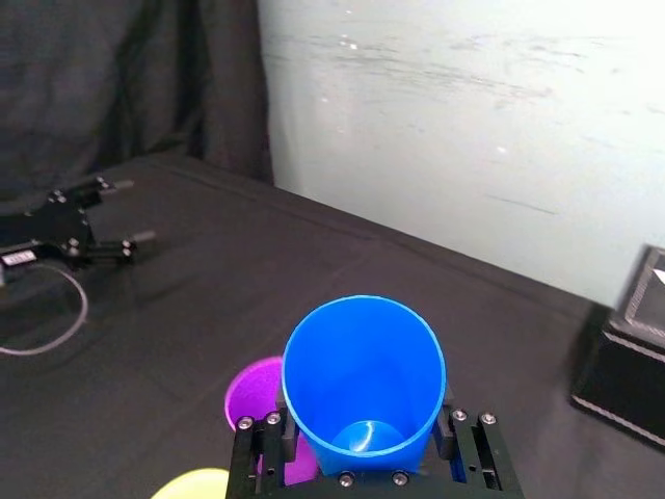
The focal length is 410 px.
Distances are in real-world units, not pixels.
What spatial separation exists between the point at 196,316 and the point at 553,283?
0.62 metres

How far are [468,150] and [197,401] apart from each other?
60.0 centimetres

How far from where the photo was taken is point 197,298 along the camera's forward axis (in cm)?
46.8

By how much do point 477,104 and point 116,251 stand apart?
1.918ft

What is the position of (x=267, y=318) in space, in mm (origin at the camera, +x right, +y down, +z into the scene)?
(-74, 67, 437)

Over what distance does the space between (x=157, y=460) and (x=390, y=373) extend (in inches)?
9.25

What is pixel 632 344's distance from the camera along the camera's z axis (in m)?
0.28

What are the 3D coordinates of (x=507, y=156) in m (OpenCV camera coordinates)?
(0.286, -0.167, 0.683)

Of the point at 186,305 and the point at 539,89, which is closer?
the point at 186,305

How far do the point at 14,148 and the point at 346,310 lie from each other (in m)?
0.79

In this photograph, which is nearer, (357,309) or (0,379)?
(357,309)

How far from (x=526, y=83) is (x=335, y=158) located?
44.6 centimetres

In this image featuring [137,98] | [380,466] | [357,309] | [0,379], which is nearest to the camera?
[380,466]

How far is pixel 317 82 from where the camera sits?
876 millimetres

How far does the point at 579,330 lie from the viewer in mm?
404

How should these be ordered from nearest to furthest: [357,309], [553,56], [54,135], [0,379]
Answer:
[357,309] → [0,379] → [553,56] → [54,135]

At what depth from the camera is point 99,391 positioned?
369 mm

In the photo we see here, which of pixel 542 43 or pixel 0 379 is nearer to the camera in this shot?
pixel 0 379

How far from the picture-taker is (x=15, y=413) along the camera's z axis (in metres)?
0.35

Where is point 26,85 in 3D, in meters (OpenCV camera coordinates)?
(-0.511, -0.281, 0.669)

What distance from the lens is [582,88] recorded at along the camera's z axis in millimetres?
568

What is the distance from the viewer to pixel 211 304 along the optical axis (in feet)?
1.51

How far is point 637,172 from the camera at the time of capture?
571 millimetres
